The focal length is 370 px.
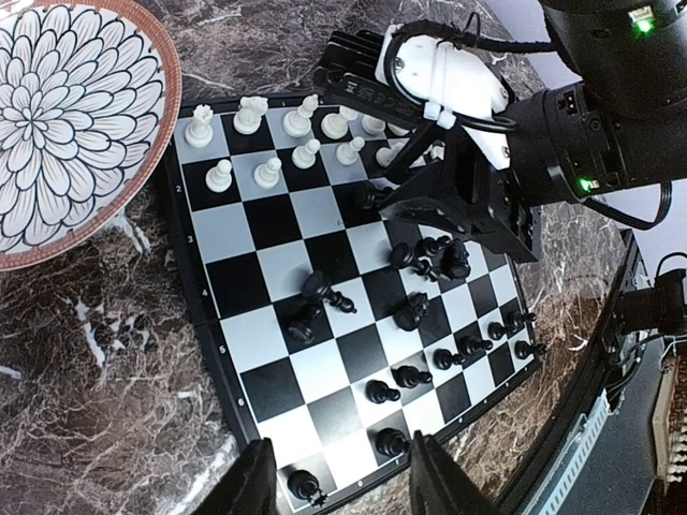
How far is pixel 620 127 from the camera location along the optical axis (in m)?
0.114

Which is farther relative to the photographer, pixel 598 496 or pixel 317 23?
pixel 598 496

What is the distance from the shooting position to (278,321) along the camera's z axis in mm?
213

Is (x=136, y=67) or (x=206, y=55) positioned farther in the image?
(x=206, y=55)

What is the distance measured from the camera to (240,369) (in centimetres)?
19.7

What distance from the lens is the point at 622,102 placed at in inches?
3.82

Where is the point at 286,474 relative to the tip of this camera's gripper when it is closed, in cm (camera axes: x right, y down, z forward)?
(-3.1, 7.4, 10.0)

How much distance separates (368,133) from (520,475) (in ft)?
1.169

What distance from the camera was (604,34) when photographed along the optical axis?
0.235ft

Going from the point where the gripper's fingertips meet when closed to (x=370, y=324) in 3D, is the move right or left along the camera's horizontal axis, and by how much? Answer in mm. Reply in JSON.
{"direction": "right", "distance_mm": 22}

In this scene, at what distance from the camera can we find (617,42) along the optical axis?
0.233ft

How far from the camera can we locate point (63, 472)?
0.149 meters

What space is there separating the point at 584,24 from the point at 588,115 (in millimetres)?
65

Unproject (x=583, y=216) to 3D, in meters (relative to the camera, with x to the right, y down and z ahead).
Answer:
(0.363, -0.062, 0.451)

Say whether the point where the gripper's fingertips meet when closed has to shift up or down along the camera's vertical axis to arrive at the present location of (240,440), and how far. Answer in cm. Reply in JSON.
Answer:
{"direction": "down", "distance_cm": 4.9}

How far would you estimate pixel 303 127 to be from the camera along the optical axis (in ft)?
0.779

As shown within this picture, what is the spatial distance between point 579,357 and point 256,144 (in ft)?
1.417

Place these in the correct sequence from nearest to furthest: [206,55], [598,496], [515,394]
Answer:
1. [206,55]
2. [515,394]
3. [598,496]

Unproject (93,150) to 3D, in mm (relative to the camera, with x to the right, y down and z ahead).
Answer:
(-148, -67, 188)

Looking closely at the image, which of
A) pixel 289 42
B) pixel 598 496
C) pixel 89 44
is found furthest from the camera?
pixel 598 496

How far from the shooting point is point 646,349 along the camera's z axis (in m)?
0.496

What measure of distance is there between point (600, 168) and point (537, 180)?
0.107 feet

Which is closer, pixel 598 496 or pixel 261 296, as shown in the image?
pixel 261 296

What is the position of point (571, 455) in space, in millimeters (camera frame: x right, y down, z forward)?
(286, 237, 337)

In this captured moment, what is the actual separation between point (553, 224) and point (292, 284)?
1.155 ft

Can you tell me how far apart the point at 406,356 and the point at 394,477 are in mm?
96

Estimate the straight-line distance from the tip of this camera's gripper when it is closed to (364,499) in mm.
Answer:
180
